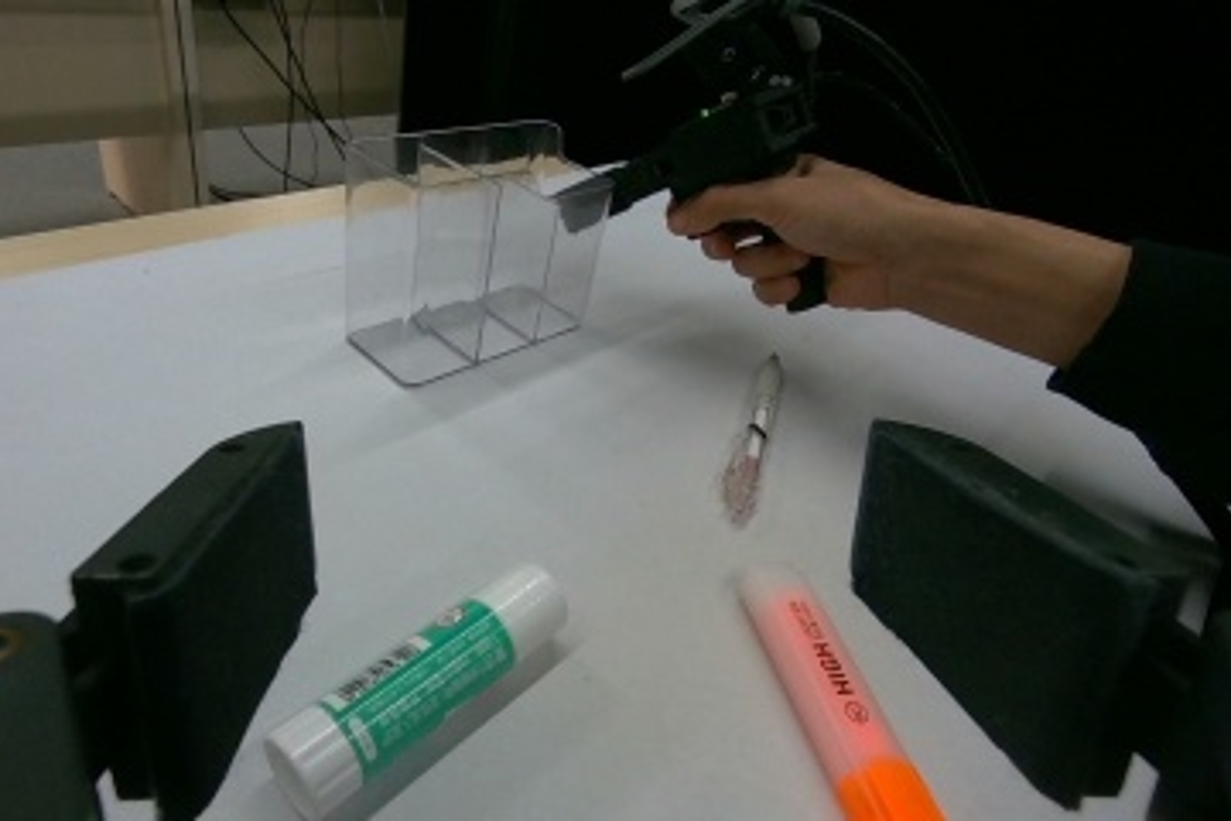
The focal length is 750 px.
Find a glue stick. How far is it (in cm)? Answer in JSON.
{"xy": [333, 747], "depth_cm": 18.8}
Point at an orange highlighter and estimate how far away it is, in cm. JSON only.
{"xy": [880, 788], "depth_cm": 21.0}
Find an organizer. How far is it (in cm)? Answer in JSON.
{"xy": [473, 210], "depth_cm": 32.3}
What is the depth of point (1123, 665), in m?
0.062
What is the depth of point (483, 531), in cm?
28.9
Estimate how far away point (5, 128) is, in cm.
142.5
